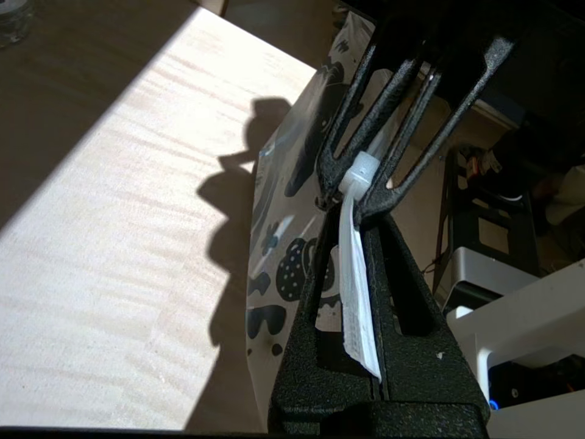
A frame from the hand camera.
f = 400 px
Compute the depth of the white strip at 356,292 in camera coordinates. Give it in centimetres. 8.4 cm
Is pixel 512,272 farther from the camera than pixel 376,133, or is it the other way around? pixel 512,272
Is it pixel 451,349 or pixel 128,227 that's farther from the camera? pixel 128,227
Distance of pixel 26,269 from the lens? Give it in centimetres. 18.7 cm
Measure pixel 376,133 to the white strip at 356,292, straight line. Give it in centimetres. 4.6 cm
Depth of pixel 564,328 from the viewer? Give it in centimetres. 31.8 cm
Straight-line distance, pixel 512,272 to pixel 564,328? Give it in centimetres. 19.6 cm
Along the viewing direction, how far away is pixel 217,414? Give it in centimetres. 18.3 cm
